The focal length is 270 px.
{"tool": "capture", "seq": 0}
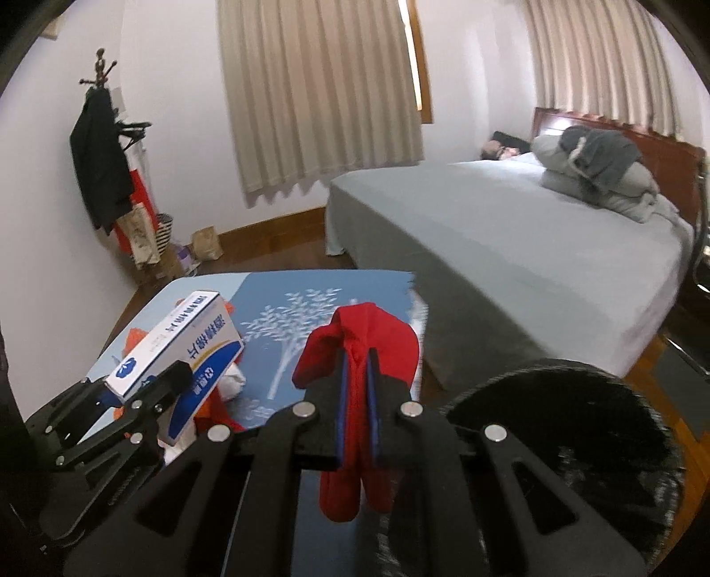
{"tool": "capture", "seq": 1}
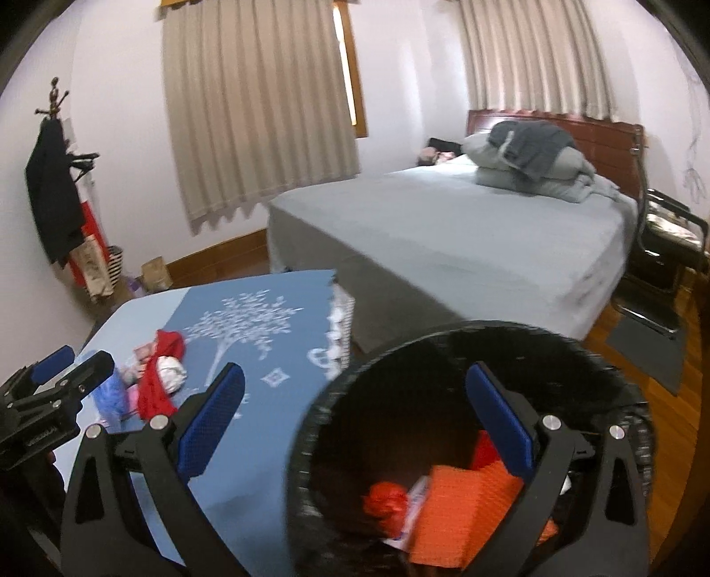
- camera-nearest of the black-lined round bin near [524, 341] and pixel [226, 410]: pixel [226, 410]
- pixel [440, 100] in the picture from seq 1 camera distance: 2366 millimetres
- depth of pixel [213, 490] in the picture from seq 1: 170 millimetres
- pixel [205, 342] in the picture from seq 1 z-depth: 363 millimetres
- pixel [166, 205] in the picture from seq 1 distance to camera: 1683 millimetres
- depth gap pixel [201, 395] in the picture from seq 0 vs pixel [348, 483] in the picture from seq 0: 67 millimetres
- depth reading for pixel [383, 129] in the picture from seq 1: 2343 millimetres
